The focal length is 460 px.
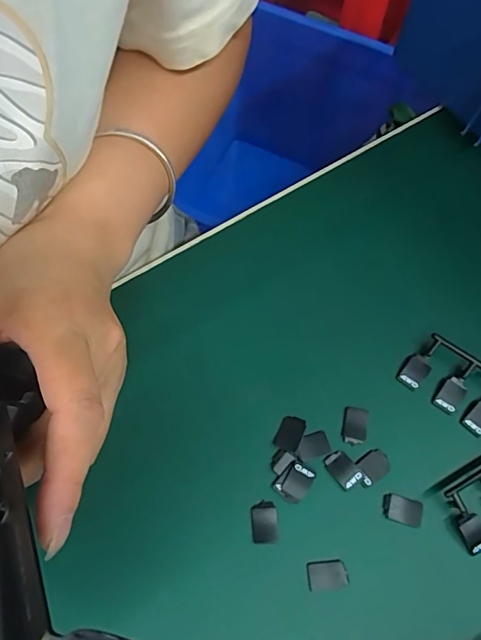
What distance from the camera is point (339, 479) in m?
0.205

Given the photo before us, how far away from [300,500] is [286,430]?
3.1 cm

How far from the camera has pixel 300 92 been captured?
102.2 cm

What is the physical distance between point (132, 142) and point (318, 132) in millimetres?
881

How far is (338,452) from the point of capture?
0.686ft

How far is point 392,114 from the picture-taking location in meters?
0.932

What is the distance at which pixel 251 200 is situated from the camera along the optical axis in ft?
3.643

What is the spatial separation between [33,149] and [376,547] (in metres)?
0.211

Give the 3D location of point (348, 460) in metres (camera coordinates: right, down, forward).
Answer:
(0.048, 0.064, 0.207)

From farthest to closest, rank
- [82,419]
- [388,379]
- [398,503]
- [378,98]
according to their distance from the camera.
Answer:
[378,98] > [388,379] > [398,503] > [82,419]

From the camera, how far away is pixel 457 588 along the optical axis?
192 mm

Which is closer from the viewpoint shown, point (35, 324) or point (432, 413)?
point (35, 324)

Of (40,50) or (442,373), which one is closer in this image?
(40,50)

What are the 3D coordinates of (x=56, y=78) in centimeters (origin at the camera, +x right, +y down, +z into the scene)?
(-6.4, -8.3, 16.0)

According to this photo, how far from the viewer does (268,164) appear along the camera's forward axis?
108.3 cm

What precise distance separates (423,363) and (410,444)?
4.0 cm

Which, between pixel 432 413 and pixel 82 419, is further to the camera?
pixel 432 413

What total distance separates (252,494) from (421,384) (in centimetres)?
9.6

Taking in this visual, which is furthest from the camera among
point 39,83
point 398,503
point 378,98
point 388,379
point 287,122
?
point 287,122

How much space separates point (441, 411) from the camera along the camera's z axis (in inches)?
8.72

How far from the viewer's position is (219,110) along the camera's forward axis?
0.292 metres

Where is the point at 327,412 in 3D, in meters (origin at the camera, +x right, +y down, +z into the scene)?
(0.041, 0.045, 0.218)

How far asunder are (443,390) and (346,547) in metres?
0.087
